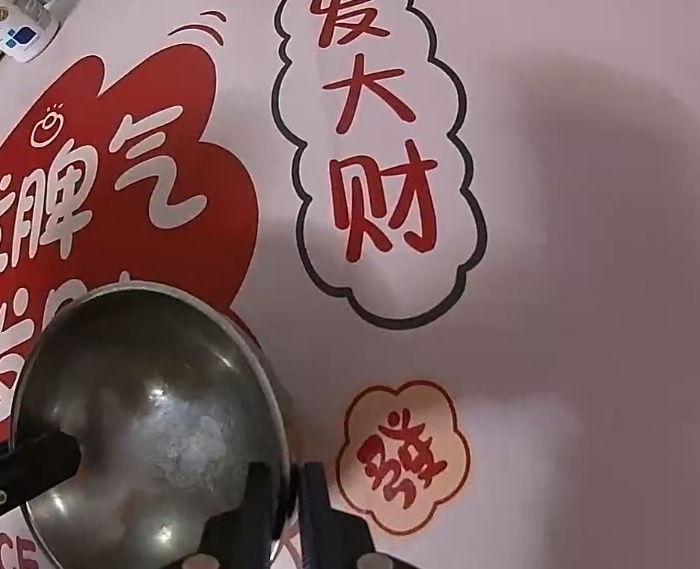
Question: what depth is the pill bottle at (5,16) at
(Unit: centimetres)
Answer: 24

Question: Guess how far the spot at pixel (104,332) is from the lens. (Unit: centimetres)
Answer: 14

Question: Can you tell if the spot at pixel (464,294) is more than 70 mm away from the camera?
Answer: Yes.

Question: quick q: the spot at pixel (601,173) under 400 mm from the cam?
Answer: Yes.

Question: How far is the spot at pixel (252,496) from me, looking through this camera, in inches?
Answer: 4

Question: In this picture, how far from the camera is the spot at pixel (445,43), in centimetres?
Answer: 20

